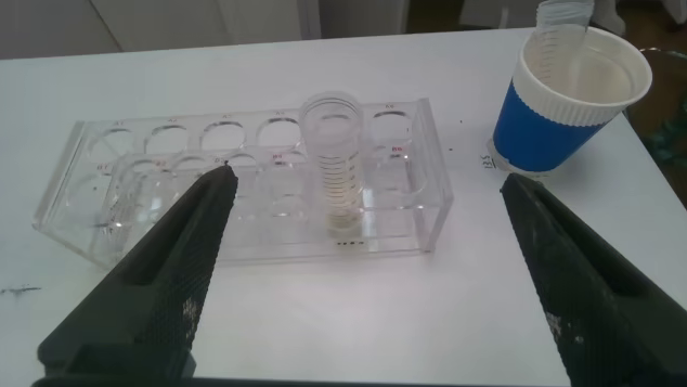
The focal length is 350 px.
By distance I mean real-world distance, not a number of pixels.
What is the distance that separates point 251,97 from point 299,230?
0.17 m

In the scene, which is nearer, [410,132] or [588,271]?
[588,271]

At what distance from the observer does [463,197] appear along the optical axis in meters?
0.28

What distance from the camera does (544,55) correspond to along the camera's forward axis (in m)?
0.23

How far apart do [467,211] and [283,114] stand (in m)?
0.15

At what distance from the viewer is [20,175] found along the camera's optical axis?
0.29m

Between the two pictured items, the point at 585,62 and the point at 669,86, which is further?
the point at 669,86

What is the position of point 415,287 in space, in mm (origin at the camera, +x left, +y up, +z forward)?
(-49, -65, 241)

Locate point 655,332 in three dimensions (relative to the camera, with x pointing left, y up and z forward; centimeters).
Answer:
(-6.1, -2.7, 6.8)

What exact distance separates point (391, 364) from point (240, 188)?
5.66 inches

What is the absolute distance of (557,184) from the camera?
0.924 feet

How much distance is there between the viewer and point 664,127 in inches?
34.91

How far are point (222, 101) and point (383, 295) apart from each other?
0.23 m

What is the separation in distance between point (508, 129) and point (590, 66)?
2.47 inches

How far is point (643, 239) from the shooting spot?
0.26 m

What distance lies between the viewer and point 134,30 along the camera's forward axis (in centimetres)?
118.5

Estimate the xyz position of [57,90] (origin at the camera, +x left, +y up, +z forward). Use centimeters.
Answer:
(28.4, 10.3, 34.5)

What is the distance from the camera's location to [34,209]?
10.92 inches

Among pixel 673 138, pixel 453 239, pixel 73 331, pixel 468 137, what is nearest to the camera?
pixel 73 331

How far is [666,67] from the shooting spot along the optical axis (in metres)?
1.34

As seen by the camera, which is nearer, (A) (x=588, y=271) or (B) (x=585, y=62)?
(A) (x=588, y=271)

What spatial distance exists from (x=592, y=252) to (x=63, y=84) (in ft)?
1.48

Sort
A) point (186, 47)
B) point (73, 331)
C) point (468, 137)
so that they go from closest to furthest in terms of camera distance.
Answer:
1. point (73, 331)
2. point (468, 137)
3. point (186, 47)
